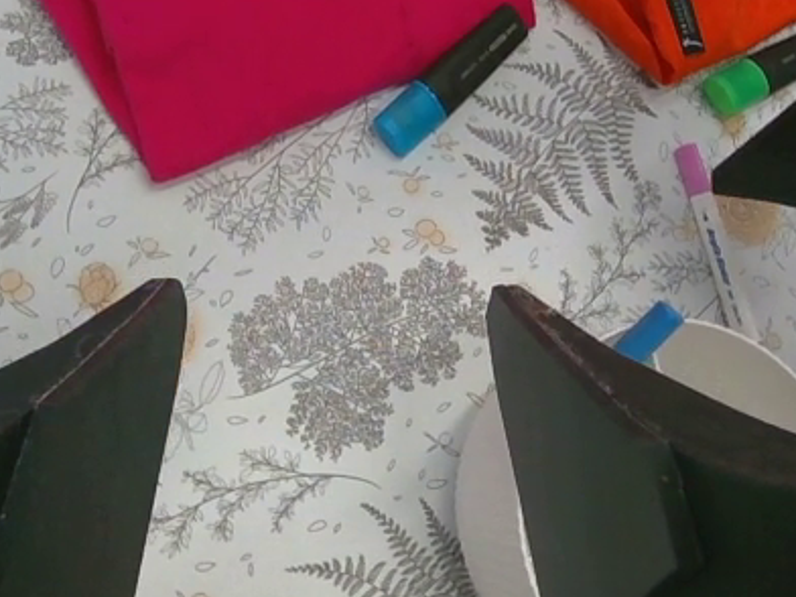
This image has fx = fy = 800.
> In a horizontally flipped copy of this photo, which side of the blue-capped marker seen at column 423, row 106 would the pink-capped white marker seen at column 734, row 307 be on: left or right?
left
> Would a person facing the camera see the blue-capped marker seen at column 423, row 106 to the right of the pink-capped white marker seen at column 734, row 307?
yes
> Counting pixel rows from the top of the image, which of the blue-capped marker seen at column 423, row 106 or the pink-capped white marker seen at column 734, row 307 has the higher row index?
the pink-capped white marker
